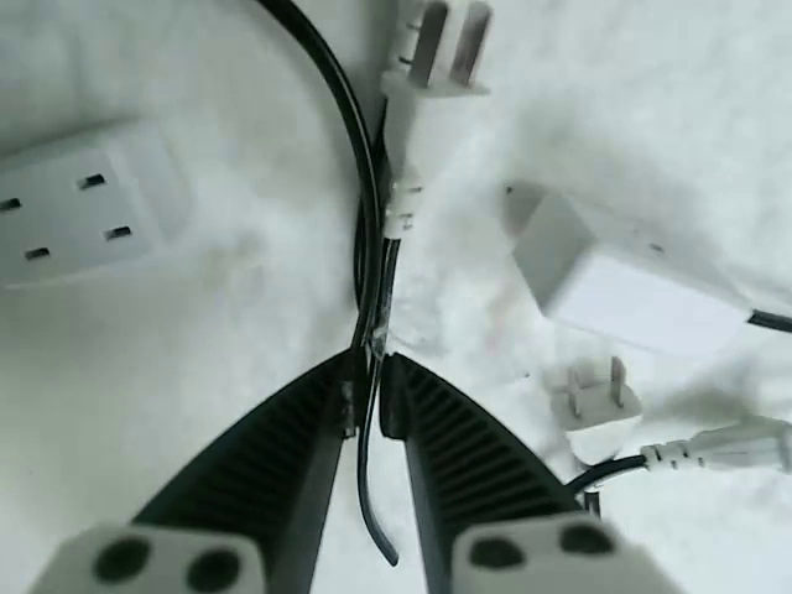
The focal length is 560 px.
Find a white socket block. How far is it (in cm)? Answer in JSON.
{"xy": [619, 288], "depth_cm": 11.8}
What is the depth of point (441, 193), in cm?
14.0
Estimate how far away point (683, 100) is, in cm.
13.0
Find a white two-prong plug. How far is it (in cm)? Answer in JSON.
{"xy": [436, 56], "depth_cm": 11.6}
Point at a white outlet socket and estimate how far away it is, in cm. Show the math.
Pixel: (81, 204)
Edges: (69, 134), (101, 265)
Span in the image = √((101 - 69)² + (265 - 134)²) = 135 px
True span ≈ 3.1 cm
Distance from the camera = focal length · true span / span in the image = 560 · 3.1 / 135 = 12.9 cm
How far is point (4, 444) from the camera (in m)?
0.181
